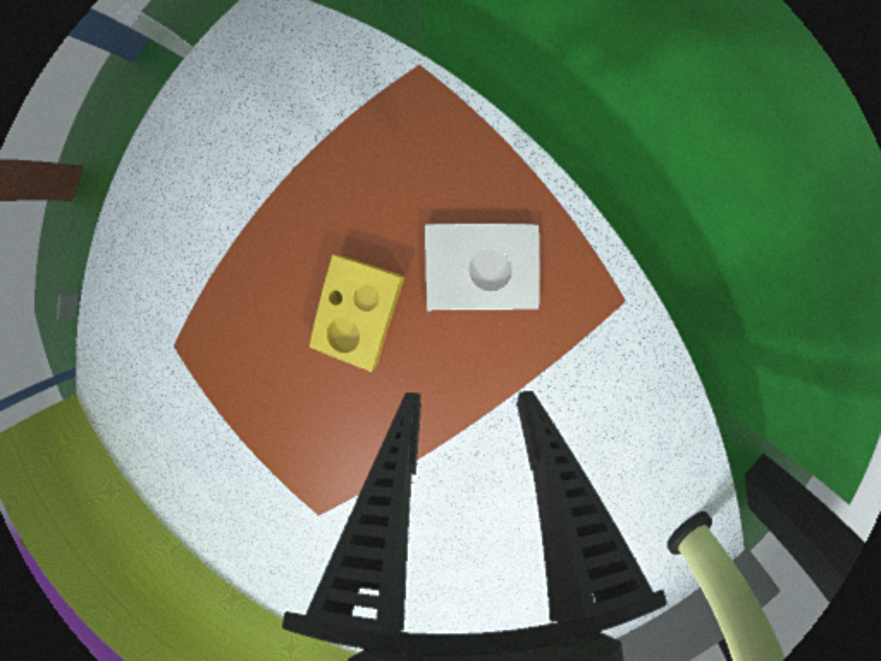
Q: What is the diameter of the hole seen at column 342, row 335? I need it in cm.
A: 3 centimeters
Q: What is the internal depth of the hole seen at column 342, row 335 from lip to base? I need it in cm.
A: 1 centimeter
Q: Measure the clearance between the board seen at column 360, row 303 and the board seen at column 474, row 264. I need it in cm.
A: 2 centimeters
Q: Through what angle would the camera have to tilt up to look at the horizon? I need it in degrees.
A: 77 deg
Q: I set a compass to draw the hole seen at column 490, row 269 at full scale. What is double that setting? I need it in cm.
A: 3 centimeters
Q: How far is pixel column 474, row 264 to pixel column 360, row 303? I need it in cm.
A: 9 centimeters
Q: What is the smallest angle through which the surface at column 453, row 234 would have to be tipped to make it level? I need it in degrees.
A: 0 deg
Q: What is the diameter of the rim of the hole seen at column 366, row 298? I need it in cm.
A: 2 centimeters
